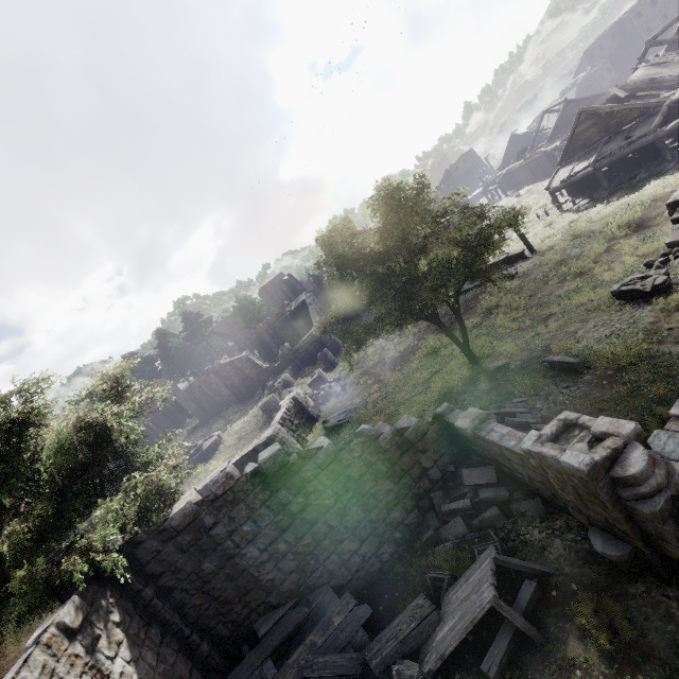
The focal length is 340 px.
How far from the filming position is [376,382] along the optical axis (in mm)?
23172

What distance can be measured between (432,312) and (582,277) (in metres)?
8.90

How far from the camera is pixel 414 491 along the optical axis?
400 inches

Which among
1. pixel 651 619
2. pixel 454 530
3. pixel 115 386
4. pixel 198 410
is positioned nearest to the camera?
pixel 651 619

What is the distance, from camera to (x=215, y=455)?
28891mm

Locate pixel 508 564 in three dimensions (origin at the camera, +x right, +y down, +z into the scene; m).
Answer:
(3.60, 4.80, 7.23)

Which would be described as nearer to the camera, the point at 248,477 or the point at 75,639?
the point at 75,639

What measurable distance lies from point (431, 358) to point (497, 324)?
4.26 m

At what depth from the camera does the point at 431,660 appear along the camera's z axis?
21.8 feet

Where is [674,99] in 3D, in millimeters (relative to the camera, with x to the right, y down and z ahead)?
(22430, -16103, 22750)

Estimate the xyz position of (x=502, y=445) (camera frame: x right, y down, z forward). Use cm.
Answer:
(398, 258, 830)

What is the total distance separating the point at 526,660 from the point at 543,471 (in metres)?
3.24

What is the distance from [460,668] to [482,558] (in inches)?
76.8

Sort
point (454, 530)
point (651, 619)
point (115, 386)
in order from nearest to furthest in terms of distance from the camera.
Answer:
point (651, 619) < point (454, 530) < point (115, 386)

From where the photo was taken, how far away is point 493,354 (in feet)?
54.7

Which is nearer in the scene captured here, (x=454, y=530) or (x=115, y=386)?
(x=454, y=530)

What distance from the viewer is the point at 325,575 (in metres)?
9.32

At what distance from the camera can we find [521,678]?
18.8 ft

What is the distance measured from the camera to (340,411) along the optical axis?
22.5 metres

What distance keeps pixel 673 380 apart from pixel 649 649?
727 cm

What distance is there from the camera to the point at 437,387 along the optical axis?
17172mm

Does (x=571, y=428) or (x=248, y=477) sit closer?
(x=571, y=428)

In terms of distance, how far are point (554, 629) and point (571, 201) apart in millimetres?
36093
